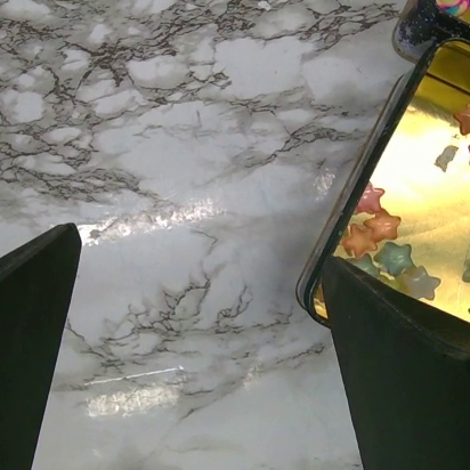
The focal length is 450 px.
**Question:** Operator check: the shallow gold tin tray at pixel (467, 215) left or right of TCP?
**Answer:** right

**Question:** By how much should the gripper move forward to bring its tips level with the shallow gold tin tray at pixel (467, 215)? Report lengths in centimetres. Number only.
**Answer:** 9.5

